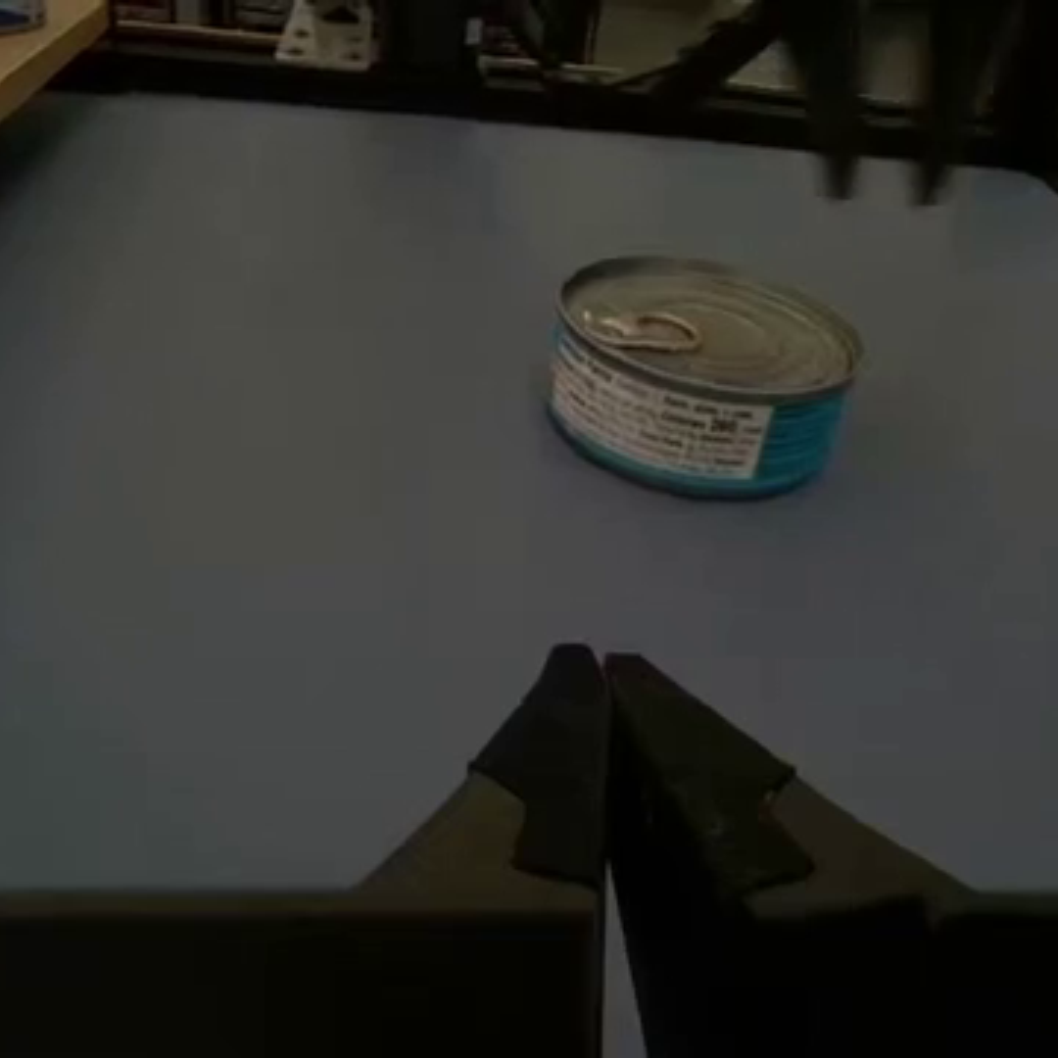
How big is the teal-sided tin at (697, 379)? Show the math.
Actual span: about 7.8 cm
Edge pixels: (558, 333), (837, 426)
Span in pixels = sqrt((837 - 558)^2 + (426 - 333)^2) = 294 px
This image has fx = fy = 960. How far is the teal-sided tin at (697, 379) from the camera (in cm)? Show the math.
Distance = focal length * actual span / span in pixels = 960 * 7.8 / 294 = 25.5 cm
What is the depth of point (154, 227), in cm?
35.2
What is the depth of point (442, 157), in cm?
46.0
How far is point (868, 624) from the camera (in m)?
0.219
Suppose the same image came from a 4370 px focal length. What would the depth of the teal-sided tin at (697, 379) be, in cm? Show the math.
Distance = focal length * actual span / span in pixels = 4370 * 7.8 / 294 = 115.9 cm
